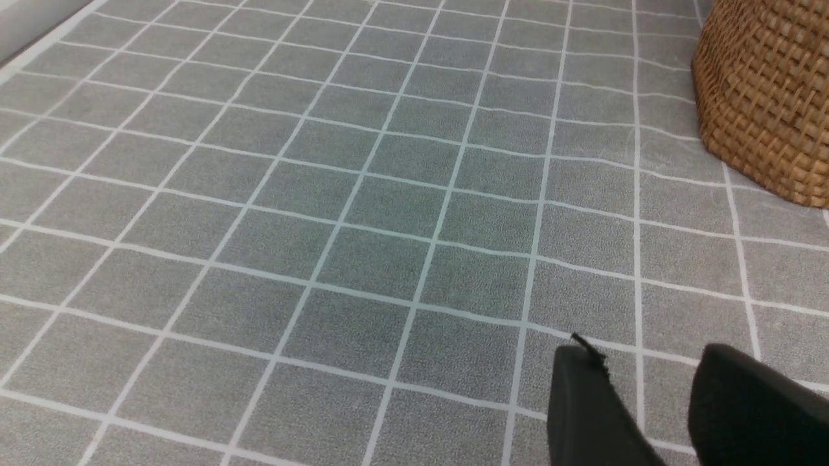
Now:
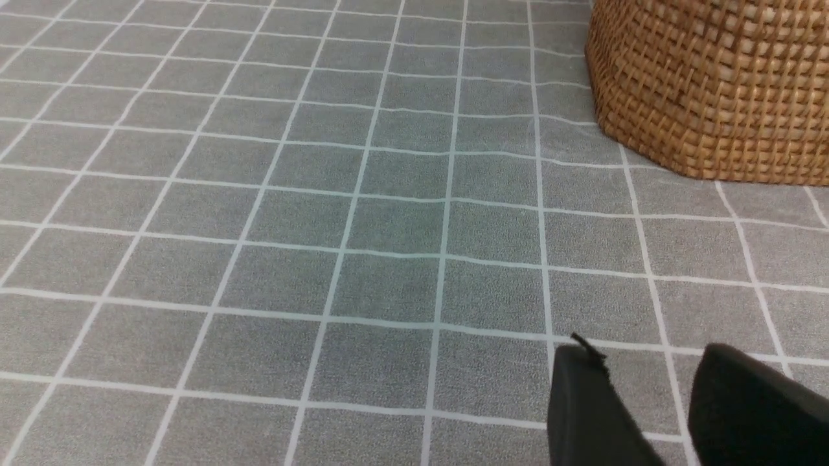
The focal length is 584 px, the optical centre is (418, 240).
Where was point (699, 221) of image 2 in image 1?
[804, 249]
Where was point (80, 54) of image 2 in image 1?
[199, 33]
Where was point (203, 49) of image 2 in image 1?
[311, 37]
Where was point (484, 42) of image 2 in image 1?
[586, 48]
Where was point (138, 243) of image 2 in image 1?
[245, 215]
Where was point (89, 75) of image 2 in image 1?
[206, 53]
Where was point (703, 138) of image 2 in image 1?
[816, 164]
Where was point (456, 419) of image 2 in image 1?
[539, 418]
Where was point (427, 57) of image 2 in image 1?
[528, 60]
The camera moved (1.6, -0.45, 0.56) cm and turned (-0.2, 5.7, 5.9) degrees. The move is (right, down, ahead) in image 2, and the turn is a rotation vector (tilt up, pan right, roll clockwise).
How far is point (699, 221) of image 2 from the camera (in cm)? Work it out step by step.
Same point in image 1: (804, 249)
Lens distortion: small
With the camera's turn undone = (804, 249) rotated by (0.2, -5.7, -5.9) degrees = (724, 212)
Shift in x = 724 - 699 = 25 px
Pixels from centre = 724 - 418 = 306 px
Depth = (focal length × move right - pixels from centre × move ahead) / shift = (584 × 1.6 - 306 × 0.56) / 25 = (934.4 - 171.36) / 25 = 763.04 / 25 = 30.5 cm
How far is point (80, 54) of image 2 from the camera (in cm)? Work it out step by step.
Same point in image 1: (199, 33)
Lens distortion: small
With the camera's turn undone = (199, 33) rotated by (0.2, -5.7, -5.9) degrees = (108, 49)
Shift in x = 108 - 80 = 28 px
Pixels from centre = 108 - 418 = -310 px
Depth = (focal length × move right - pixels from centre × move ahead) / shift = (584 × 1.6 - (-310) × 0.56) / 28 = (934.4 - (-173.6)) / 28 = 1108 / 28 = 39.6 cm
